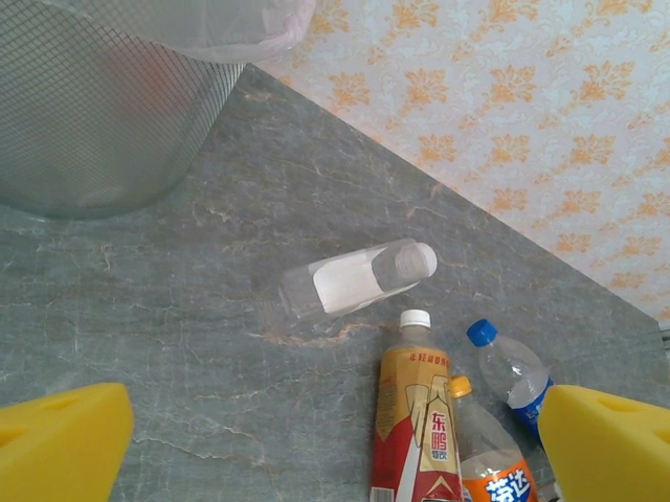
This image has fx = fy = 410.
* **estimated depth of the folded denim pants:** not in the image
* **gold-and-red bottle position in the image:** (419,419)
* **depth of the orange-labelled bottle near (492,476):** 36.1 centimetres
